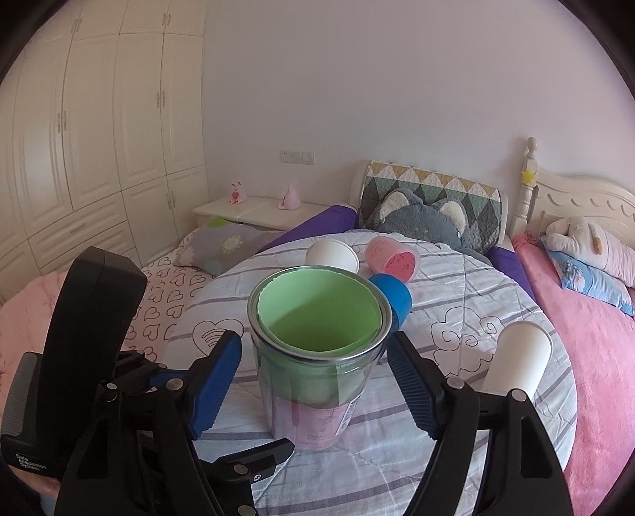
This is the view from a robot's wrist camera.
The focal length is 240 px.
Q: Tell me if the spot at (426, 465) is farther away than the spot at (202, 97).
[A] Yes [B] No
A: [B]
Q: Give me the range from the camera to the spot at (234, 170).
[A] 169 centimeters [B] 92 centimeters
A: [A]
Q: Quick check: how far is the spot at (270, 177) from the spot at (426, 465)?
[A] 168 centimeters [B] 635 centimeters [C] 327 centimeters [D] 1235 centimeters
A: [A]
